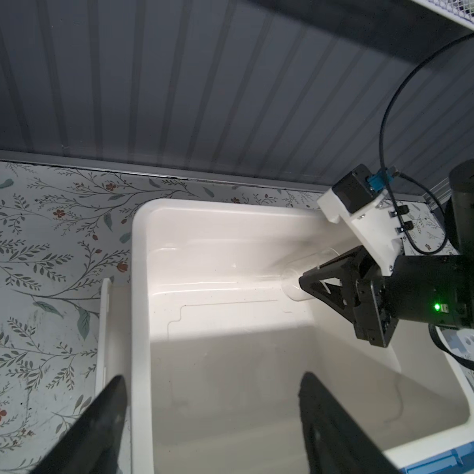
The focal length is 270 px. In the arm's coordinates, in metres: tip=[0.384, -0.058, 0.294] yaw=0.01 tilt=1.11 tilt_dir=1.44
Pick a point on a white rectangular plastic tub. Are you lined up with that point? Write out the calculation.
White rectangular plastic tub: pixel (226, 344)
Where the gripper would land if lowered vertically: (145, 427)
Gap right in the image ≈ 0.103 m
Gap up in the image ≈ 0.094 m
Image right, in the arm's axes = (cos(yaw), sin(yaw)) = (cos(0.01), sin(0.01)) = (1.000, 0.010)
Image up, in the arm's axes = (-sin(yaw), cos(yaw)) = (-0.010, 1.000)
Move = gap right × image right + gap up × image up = 0.103 × (1.000, 0.010) + 0.094 × (-0.010, 1.000) = (0.102, 0.095) m
Target = tip + move = (0.384, -0.058) + (0.102, 0.095) = (0.486, 0.037) m
Length of the move = √(0.102² + 0.095²) = 0.139 m
Lined up (within 0.02 m)? 0.139 ≥ 0.02, so no
